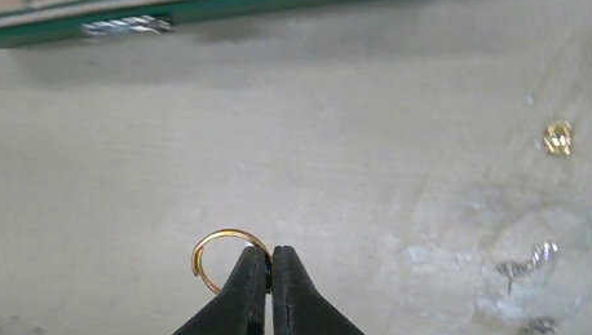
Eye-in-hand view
camera depth of the point at 340,109: 256mm
front-most of the point at 128,98, the point at 480,26: the point at 480,26
range the point at 340,109 to the point at 128,98: 111mm
3D dist the point at 454,45 to the point at 188,216: 153mm
